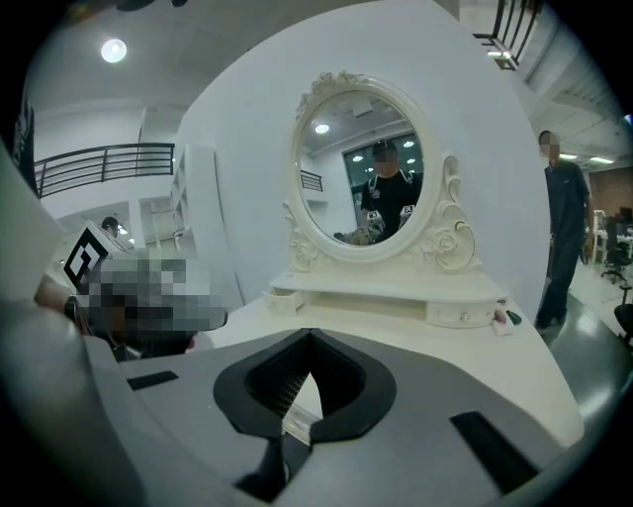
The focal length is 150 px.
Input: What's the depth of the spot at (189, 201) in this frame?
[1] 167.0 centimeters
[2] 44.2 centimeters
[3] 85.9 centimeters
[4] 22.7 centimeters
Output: [3] 85.9 centimeters
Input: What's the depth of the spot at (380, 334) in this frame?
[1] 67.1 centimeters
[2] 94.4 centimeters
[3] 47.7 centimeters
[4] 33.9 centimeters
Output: [4] 33.9 centimeters
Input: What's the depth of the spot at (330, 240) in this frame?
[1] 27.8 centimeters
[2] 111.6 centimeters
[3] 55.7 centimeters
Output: [3] 55.7 centimeters
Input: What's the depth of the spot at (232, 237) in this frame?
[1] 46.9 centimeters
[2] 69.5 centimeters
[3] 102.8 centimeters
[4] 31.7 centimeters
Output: [3] 102.8 centimeters
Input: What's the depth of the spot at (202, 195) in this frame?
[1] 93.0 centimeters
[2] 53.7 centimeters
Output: [1] 93.0 centimeters
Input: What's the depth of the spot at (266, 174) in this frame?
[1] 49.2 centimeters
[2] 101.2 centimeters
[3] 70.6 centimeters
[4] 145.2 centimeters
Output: [3] 70.6 centimeters
